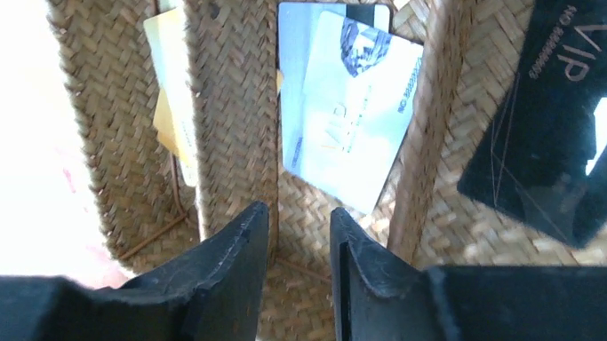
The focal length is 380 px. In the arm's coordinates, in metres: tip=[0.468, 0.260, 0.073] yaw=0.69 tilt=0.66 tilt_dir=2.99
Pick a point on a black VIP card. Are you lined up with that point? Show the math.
Black VIP card: at (579, 104)
Where the gripper would land if lowered vertically: (348, 165)
Error right in the image ≈ 0.089 m
Error up in the image ≈ 0.040 m
Image right, in the arm's axes = (cos(yaw), sin(yaw)) = (cos(0.69), sin(0.69)) = (0.771, 0.637)
Image up, in the arm's axes = (-sin(yaw), cos(yaw)) = (-0.637, 0.771)
Move = error right * image right + error up * image up = 0.089 * (0.771, 0.637) + 0.040 * (-0.637, 0.771) = (0.043, 0.088) m
New position = tip + move = (0.468, 0.260) + (0.043, 0.088) = (0.511, 0.348) m
Length of the move = sqrt(0.043^2 + 0.088^2) = 0.098 m
Lined up (within 0.02 m)? 0.098 >= 0.02, so no
